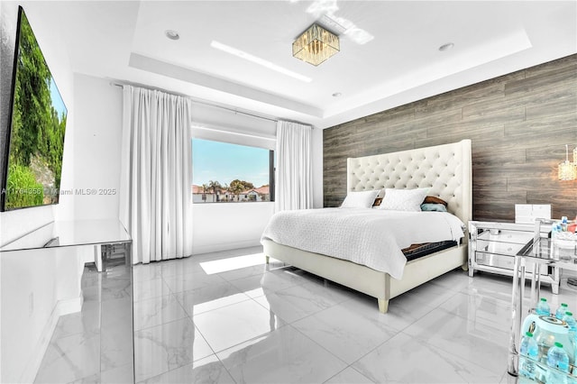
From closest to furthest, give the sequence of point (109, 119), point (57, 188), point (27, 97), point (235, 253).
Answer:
point (27, 97) → point (57, 188) → point (109, 119) → point (235, 253)

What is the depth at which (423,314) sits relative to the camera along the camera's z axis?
199 centimetres

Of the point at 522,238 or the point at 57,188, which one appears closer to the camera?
the point at 57,188

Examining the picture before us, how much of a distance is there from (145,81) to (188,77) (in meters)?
0.57

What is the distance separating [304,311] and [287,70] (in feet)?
9.64

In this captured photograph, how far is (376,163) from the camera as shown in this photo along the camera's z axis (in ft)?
14.2

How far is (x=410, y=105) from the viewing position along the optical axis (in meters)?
3.98

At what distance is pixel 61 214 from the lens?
2.20m

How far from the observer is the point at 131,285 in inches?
40.6

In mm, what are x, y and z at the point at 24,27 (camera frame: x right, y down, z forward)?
(-1210, -755, 1130)

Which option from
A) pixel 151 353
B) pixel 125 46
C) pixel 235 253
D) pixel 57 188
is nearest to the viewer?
pixel 151 353

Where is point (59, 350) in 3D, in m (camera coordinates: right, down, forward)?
(-1.08, 0.75, 1.17)

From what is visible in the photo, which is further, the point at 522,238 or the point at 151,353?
the point at 522,238

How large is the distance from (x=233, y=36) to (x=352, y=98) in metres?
2.37

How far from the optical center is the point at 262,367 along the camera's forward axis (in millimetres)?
1397

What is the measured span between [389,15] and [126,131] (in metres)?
3.36

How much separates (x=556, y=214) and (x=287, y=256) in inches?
118

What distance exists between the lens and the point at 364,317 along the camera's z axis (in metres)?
1.94

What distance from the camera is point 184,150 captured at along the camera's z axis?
3729 millimetres

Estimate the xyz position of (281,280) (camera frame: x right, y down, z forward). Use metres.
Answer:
(-0.08, 1.00, 2.78)

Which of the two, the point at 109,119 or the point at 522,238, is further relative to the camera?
the point at 109,119

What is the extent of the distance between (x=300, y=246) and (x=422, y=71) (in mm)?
2852

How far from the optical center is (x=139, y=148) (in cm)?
339
